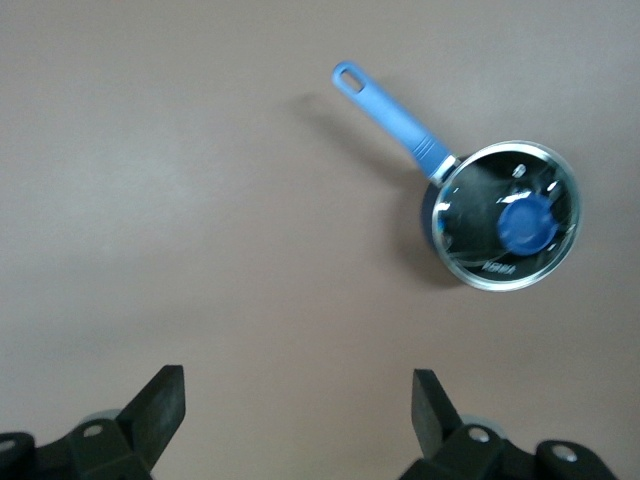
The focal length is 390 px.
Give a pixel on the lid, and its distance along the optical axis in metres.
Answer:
[510, 228], 0.407 metres

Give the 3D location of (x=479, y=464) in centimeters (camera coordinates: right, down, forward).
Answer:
(3.8, 5.3, 9.2)

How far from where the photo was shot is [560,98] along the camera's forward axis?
0.504 meters

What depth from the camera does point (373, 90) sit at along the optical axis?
409 millimetres

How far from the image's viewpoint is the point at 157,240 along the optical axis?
0.540 metres

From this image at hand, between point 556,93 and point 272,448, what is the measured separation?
651 mm

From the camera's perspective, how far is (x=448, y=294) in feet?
1.818

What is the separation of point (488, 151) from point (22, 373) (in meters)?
0.720

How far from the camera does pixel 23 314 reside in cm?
56.1

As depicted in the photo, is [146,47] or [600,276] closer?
[146,47]

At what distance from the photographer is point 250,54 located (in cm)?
49.6

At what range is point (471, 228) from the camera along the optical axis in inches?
18.52

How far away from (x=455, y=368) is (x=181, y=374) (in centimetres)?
49.9

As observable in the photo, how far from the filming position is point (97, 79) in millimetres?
501

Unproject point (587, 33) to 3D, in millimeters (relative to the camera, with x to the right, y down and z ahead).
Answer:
(337, -269, 490)

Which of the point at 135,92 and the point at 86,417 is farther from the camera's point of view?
the point at 86,417

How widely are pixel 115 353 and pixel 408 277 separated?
1.461 feet

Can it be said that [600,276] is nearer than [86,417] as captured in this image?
Yes
